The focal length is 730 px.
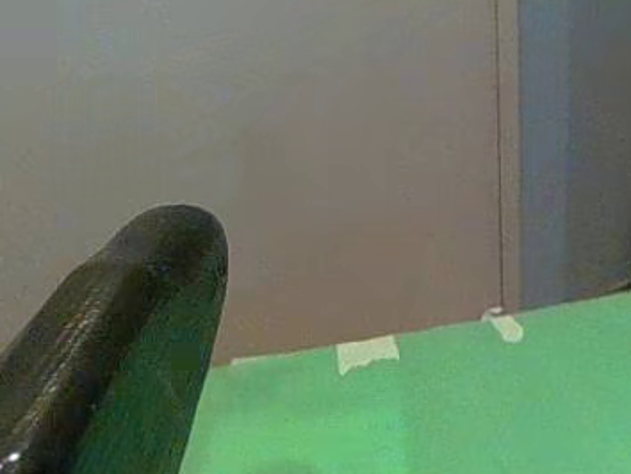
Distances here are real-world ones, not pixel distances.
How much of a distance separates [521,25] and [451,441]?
28.48 inches

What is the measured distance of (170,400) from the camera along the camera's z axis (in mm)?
83

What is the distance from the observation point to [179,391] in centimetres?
8.6

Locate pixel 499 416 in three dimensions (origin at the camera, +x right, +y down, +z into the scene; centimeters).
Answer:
(12.2, 11.8, 48.2)

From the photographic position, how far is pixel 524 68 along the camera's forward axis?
1041 millimetres

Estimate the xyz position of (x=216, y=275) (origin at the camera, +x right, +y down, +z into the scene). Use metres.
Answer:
(-0.013, 0.005, 0.099)

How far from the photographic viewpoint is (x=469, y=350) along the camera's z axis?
54.8cm

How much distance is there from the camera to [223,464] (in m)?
0.486

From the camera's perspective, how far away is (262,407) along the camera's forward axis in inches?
20.80

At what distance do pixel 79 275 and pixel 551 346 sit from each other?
19.80 inches

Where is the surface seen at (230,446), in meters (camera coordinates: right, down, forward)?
(-0.054, 0.136, 0.500)

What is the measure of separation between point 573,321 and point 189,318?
0.522 meters

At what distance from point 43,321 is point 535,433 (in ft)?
1.438

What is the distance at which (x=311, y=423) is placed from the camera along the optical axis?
0.505 metres

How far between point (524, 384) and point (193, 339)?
0.454m

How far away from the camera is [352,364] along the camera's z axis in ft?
1.817

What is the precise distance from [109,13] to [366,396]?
566 millimetres

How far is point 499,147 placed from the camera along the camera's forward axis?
42.58 inches
